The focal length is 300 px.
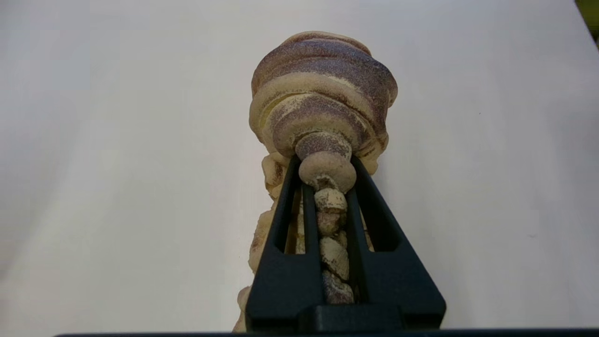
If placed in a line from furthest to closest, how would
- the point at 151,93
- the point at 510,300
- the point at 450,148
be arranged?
the point at 151,93
the point at 450,148
the point at 510,300

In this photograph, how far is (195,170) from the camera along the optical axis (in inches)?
8.93

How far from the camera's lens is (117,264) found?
7.89 inches

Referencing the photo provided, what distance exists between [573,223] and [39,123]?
0.41m

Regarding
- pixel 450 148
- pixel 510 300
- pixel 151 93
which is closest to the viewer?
pixel 510 300

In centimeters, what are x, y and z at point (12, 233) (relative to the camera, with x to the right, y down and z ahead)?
(-20.9, 4.3, 21.5)

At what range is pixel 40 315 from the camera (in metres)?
0.19

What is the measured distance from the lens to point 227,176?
0.22m

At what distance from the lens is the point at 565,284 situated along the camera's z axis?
17.9 cm

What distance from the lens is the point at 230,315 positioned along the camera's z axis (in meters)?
0.18

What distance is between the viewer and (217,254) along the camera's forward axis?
0.20 m

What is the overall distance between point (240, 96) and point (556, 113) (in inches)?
9.81

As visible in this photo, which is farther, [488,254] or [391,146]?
[391,146]

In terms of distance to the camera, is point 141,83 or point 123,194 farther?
point 141,83

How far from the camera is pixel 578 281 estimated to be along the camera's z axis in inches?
7.06

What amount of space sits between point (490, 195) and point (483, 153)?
0.03 meters

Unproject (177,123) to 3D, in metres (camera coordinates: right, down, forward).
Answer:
(-0.104, -0.040, 0.246)

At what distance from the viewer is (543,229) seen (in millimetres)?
193

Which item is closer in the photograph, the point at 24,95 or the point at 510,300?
the point at 510,300

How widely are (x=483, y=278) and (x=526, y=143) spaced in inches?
4.24

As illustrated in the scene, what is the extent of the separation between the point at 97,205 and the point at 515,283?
0.936 ft

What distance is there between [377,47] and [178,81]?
0.18m

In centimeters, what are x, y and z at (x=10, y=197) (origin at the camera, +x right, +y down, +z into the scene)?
(-22.2, 1.9, 22.7)
